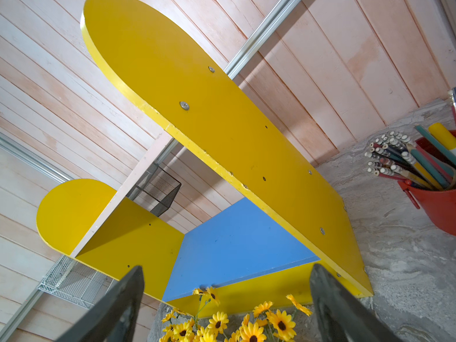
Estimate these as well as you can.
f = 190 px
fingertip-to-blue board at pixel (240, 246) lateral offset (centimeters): right 2.4
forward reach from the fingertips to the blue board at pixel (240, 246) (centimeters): 25.0
